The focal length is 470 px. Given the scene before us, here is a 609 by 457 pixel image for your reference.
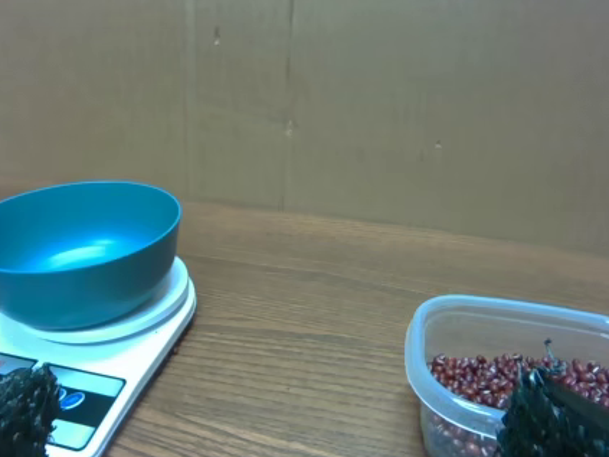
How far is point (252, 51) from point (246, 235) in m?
0.232

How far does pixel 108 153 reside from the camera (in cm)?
69.3

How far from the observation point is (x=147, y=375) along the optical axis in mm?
334

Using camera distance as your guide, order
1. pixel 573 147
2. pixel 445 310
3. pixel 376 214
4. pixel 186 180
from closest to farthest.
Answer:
1. pixel 445 310
2. pixel 573 147
3. pixel 376 214
4. pixel 186 180

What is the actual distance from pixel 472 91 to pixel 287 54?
22.5cm

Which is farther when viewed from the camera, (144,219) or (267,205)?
(267,205)

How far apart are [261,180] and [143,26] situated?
0.840 feet

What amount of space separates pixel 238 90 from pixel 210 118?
0.057 m

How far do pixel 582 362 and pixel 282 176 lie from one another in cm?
41.6

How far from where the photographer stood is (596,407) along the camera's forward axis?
7.8 cm

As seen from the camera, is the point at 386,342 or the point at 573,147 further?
the point at 573,147

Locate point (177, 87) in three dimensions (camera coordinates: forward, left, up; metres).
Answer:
(0.625, 0.172, 0.192)

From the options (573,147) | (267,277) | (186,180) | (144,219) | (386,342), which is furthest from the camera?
(186,180)

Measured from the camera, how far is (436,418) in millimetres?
273

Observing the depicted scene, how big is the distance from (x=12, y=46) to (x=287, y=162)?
44.3cm

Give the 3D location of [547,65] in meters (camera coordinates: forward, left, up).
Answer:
(0.513, -0.264, 0.177)

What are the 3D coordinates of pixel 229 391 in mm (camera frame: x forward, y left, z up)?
(346, 56, -121)

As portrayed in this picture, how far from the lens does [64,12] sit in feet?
2.036

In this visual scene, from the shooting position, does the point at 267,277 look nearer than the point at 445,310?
No

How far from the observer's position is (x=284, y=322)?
42.4cm

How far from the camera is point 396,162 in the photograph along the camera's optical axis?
594mm

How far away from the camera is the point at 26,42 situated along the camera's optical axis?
652 mm

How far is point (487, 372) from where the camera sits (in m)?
0.323
